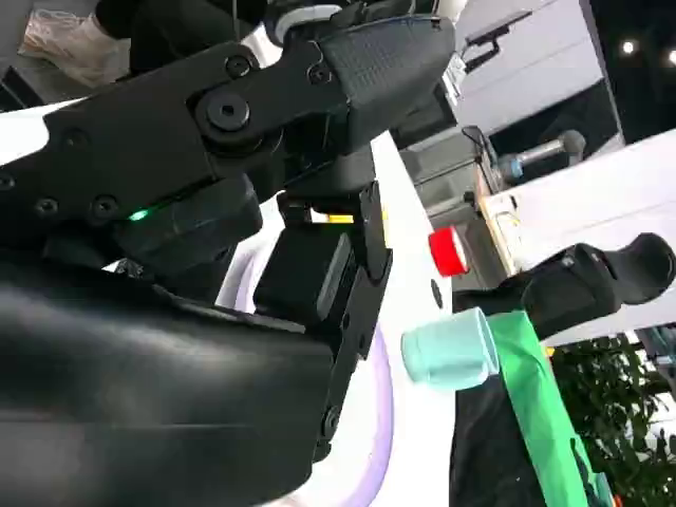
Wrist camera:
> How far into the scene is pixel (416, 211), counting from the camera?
Around 774 mm.
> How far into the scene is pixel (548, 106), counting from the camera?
Around 2480 mm.
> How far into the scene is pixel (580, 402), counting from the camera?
Around 3301 mm.
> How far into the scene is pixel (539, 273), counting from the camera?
Around 1356 mm.
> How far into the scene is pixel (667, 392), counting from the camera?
Around 3371 mm.
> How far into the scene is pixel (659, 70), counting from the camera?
Around 2889 mm.
